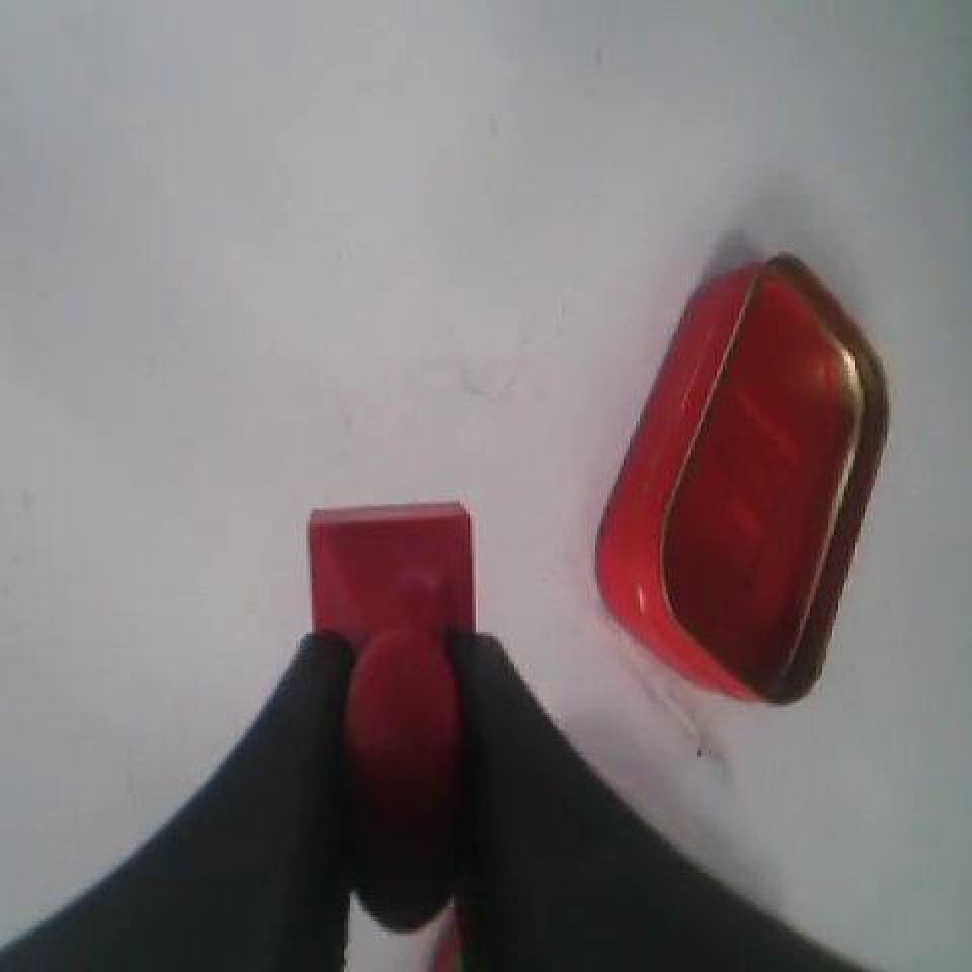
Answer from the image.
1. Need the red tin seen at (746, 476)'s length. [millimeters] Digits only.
133
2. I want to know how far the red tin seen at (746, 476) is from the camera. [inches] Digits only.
12.2
